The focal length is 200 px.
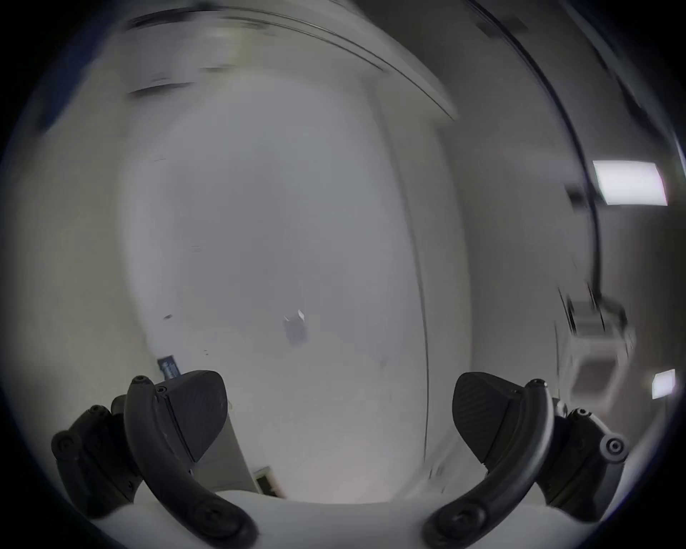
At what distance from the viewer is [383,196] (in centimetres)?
209.5

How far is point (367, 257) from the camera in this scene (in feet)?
6.167

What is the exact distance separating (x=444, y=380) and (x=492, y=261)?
7.265 feet

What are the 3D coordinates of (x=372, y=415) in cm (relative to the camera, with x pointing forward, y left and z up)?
(189.4, -32.2, -156.4)

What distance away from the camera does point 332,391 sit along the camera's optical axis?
1573mm

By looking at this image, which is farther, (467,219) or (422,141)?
(467,219)

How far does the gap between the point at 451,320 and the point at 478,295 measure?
2.097 ft

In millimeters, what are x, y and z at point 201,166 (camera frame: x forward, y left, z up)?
(947, 888, 674)

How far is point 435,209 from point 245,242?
252.7cm

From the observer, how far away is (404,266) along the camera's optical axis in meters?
2.286

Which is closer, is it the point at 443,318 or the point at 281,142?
the point at 281,142

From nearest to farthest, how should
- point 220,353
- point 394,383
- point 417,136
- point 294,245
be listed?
point 220,353
point 294,245
point 394,383
point 417,136

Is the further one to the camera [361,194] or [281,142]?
[361,194]

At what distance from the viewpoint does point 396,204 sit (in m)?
2.243

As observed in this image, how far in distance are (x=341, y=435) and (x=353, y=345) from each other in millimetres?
994

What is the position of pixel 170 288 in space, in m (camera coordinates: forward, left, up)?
(0.868, 0.970, -0.077)

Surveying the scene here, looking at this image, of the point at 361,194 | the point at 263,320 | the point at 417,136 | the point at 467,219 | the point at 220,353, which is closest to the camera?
the point at 220,353

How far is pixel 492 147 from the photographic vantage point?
2.020 metres

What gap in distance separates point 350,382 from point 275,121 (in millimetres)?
2342

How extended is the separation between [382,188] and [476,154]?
5.841ft

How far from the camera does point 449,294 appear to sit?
279.9 cm

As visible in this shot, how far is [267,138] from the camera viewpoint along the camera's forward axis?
1.232 metres

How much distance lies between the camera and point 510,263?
2345mm
